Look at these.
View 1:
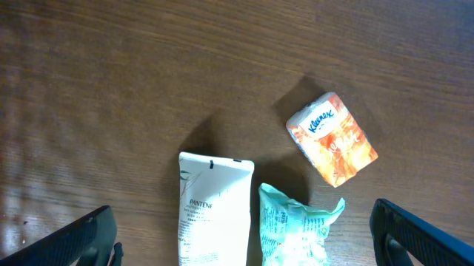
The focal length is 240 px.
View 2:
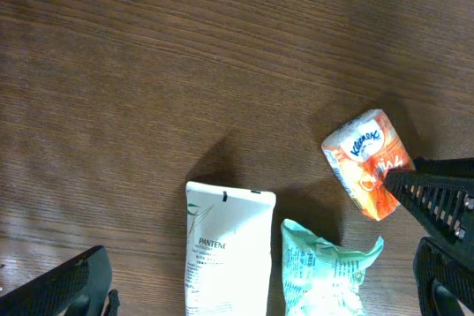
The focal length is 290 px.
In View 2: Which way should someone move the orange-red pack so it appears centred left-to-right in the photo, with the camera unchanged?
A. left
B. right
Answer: A.
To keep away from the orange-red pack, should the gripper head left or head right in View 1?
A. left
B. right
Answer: A.
